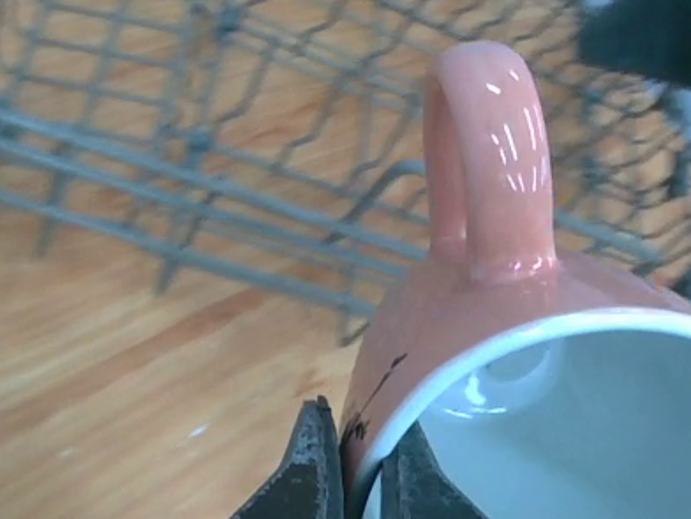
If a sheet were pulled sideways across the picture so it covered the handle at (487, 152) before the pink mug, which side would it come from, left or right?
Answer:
left
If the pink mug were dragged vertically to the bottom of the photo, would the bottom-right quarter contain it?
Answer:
yes
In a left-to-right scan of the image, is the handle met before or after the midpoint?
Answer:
after
